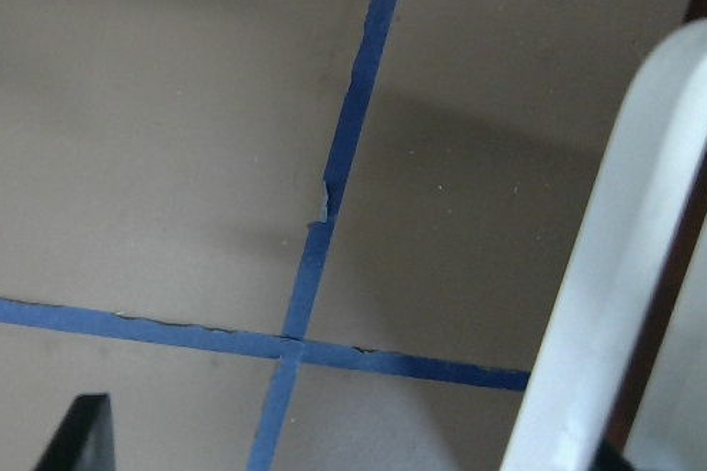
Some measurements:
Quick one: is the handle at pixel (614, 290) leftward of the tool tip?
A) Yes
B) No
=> B
